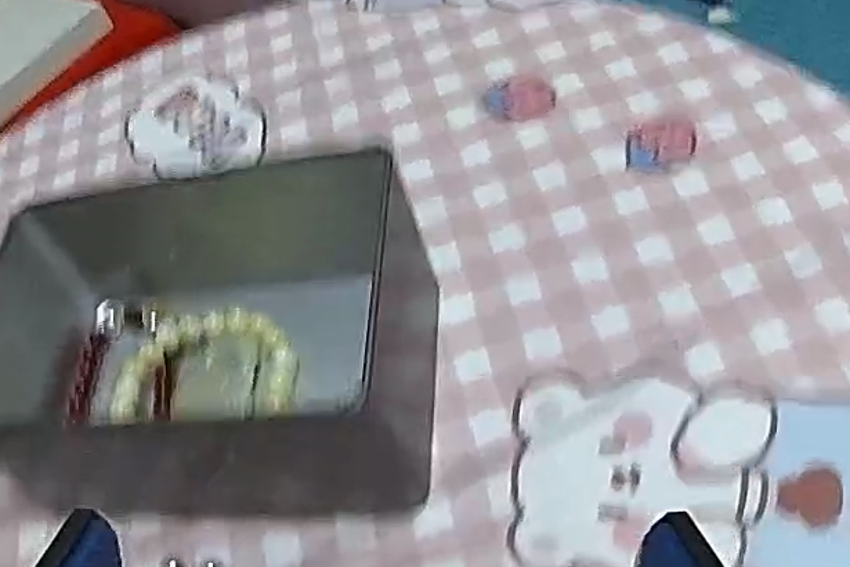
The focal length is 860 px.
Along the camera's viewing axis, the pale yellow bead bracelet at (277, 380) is 29.0 cm out.
